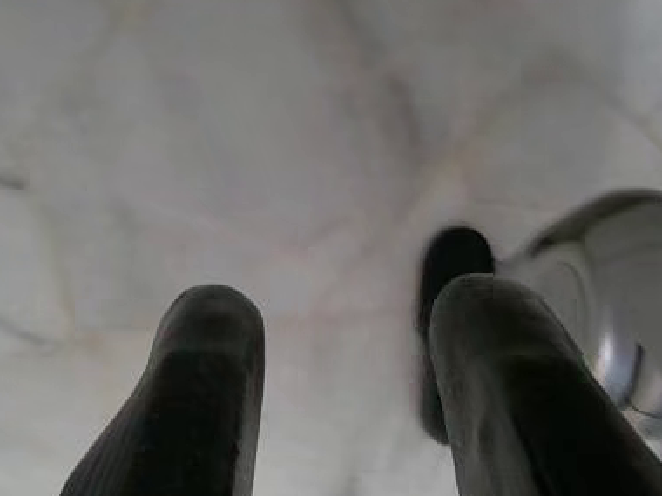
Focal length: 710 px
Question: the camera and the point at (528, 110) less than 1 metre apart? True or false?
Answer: True

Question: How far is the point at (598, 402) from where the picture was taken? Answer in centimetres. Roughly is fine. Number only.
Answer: 7

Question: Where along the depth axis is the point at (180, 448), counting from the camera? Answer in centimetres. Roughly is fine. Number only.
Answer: 6

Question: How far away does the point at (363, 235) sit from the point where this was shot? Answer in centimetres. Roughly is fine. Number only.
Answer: 64

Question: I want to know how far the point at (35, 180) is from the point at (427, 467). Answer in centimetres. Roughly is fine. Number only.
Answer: 44

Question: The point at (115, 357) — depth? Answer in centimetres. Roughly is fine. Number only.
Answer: 64

